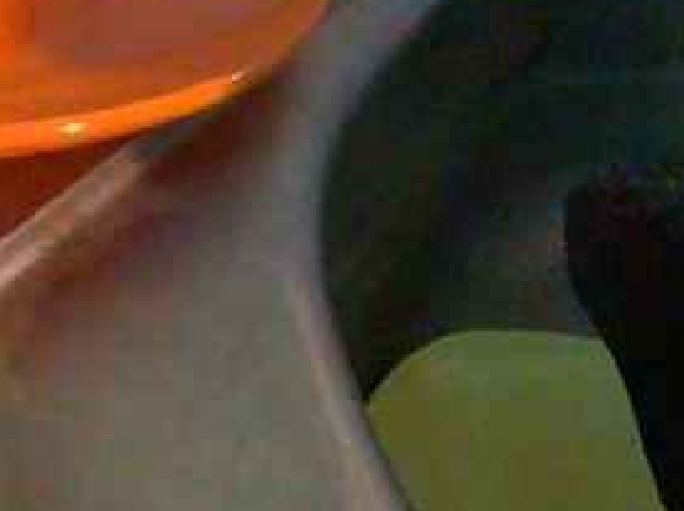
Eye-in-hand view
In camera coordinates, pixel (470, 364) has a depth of 36.2cm.
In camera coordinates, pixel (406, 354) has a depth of 35.4cm.
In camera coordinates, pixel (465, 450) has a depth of 33.4cm.
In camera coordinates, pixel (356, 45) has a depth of 19.9cm.
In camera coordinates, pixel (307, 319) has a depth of 14.7cm.
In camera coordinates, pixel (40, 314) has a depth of 13.1cm.
